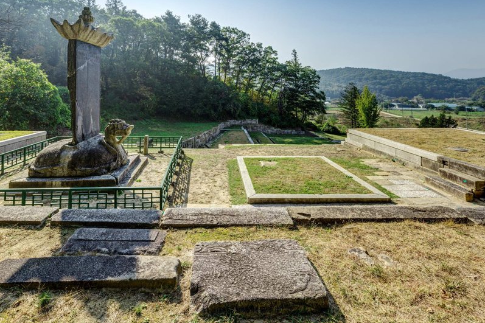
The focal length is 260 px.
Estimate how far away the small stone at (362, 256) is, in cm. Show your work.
Opposite edges: (349, 249), (374, 264)
Real size: about 30.1 cm
Apparent size = sqrt((374 - 349)^2 + (264 - 249)^2) = 29 px
Depth = focal length * real size / apparent size = 260 * 30.1 / 29 = 269.9 cm
